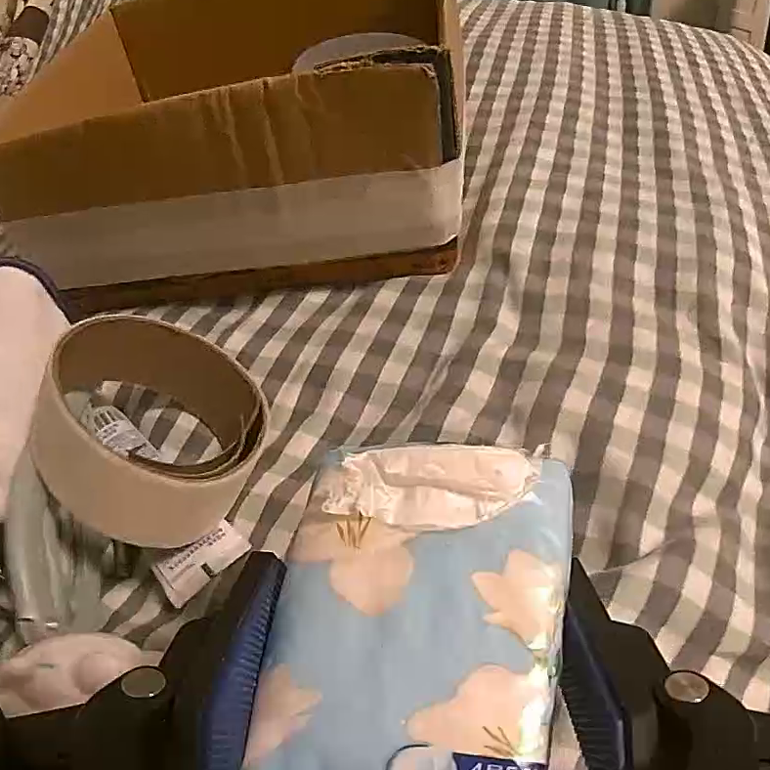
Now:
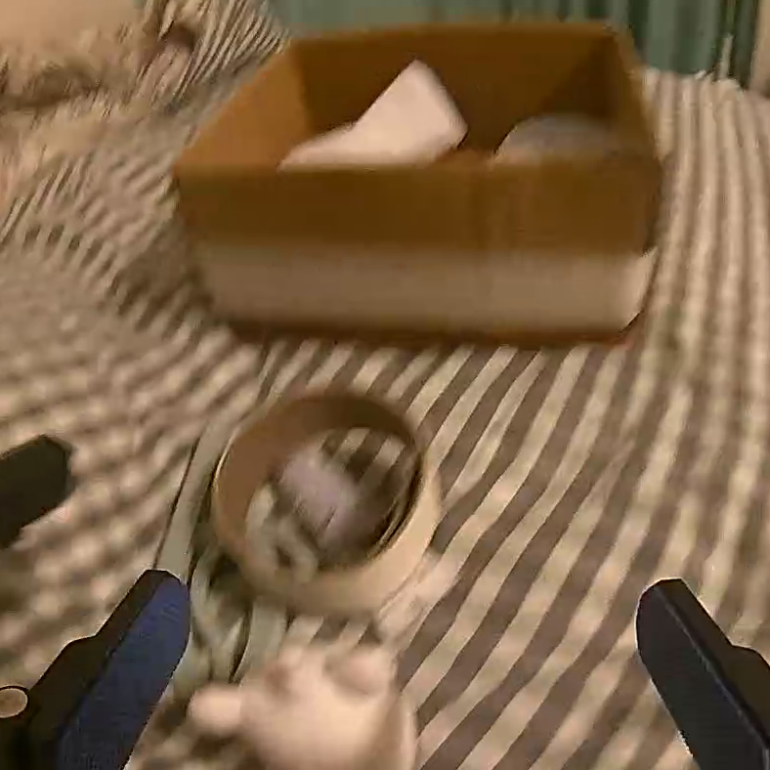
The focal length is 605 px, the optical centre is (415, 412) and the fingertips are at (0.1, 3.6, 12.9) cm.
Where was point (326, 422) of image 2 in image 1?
[116, 371]
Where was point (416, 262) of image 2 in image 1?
[215, 205]
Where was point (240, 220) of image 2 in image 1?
[36, 189]
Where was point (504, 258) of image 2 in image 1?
[298, 186]
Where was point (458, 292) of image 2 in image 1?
[260, 231]
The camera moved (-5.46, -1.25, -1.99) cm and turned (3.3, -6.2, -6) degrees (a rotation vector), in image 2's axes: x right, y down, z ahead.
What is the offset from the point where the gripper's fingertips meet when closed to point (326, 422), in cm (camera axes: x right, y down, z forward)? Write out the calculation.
Match in image 1: (116, 371)
Lens distortion: too large to triangulate
Depth by eye: about 24.9 cm
Right of the camera = (x - centre x) * depth / focal length = (326 - 415) * 24.9 / 605 = -3.7 cm
Down from the camera = (y - centre y) * depth / focal length = (422 - 412) * 24.9 / 605 = 0.4 cm
From the fingertips = (right, down, depth) - fingertips = (-3.7, 0.4, 24.9) - (0.1, 3.6, 12.9) = (-3.8, -3.2, 12.0) cm
Would the fingertips close on that exact spot? no
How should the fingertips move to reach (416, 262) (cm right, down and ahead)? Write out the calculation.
Match in image 1: (215, 205)
Lens distortion: too large to triangulate
Depth by eye: about 26.1 cm
Right of the camera = (x - centre x) * depth / focal length = (416 - 415) * 26.1 / 605 = 0.0 cm
Down from the camera = (y - centre y) * depth / focal length = (262 - 412) * 26.1 / 605 = -6.5 cm
From the fingertips = (right, down, depth) - fingertips = (0.0, -6.5, 26.1) - (0.1, 3.6, 12.9) = (-0.1, -10.1, 13.2) cm
Would the fingertips close on that exact spot? no
